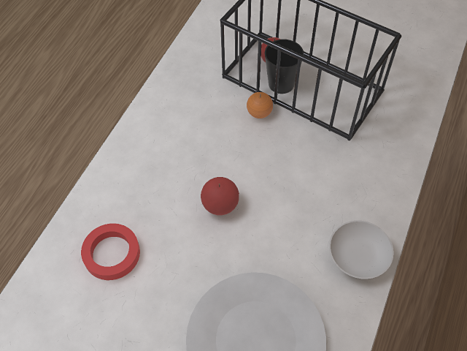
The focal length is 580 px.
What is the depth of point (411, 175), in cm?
124.5
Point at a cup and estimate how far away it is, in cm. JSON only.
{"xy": [285, 61], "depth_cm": 136.7}
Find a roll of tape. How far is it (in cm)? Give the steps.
Position in the image: (101, 235)
Edge pixels: (84, 264), (137, 238)
Apparent size = sqrt((137 - 84)^2 + (264 - 238)^2) = 59 px
Real size: about 11.1 cm
Depth = focal length * real size / apparent size = 580 * 11.1 / 59 = 109.1 cm
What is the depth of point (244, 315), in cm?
107.7
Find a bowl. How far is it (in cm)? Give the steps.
Position in the image: (361, 249)
Edge pixels: (338, 226), (383, 272)
Apparent size = sqrt((383 - 338)^2 + (272 - 226)^2) = 64 px
Real size: about 12.3 cm
Depth = focal length * real size / apparent size = 580 * 12.3 / 64 = 111.5 cm
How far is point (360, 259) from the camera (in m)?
1.136
